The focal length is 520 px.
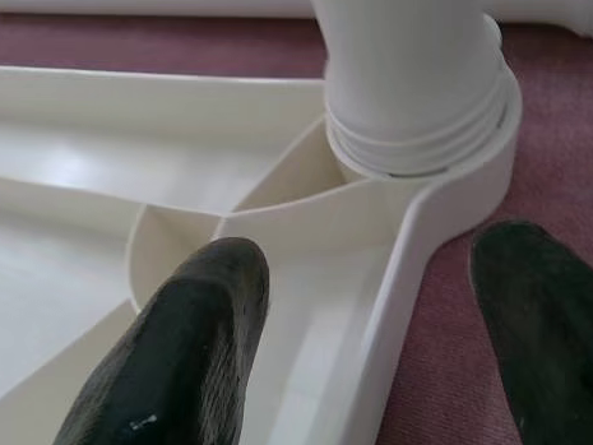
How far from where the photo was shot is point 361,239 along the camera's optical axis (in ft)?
0.502

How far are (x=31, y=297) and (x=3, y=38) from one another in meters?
0.192

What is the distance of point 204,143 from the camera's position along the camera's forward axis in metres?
0.213

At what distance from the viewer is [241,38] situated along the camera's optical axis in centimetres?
24.1

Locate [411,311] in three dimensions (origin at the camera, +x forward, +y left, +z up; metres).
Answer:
(0.138, -0.031, -0.024)

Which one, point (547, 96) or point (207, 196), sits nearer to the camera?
point (547, 96)

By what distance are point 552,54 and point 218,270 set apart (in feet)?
0.491

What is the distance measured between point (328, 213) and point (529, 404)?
8.4 cm

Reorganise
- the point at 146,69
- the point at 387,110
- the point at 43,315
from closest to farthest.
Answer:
the point at 387,110 < the point at 43,315 < the point at 146,69

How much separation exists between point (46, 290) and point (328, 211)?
133mm

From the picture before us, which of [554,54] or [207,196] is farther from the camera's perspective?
[207,196]

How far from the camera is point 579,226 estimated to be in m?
0.137

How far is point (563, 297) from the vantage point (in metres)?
0.068

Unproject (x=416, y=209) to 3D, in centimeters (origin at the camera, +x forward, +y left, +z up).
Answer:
(13.0, -3.1, 0.3)

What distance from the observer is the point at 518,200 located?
0.148 meters

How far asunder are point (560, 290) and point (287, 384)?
89 millimetres

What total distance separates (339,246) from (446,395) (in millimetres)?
52

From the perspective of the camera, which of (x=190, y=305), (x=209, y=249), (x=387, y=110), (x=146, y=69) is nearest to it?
(x=190, y=305)

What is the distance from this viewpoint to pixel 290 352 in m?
0.147

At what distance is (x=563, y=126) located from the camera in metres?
0.155

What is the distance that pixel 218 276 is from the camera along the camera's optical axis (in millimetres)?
76

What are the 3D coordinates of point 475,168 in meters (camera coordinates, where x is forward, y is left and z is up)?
(0.139, -0.049, 0.015)

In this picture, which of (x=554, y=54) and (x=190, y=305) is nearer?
(x=190, y=305)
